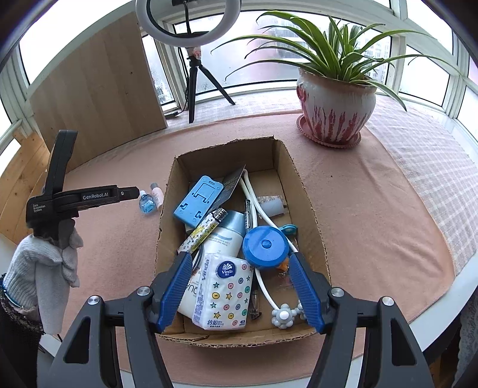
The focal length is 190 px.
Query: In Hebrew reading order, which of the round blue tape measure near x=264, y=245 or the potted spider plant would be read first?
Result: the potted spider plant
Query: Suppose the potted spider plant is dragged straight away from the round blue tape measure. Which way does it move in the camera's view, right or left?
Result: right
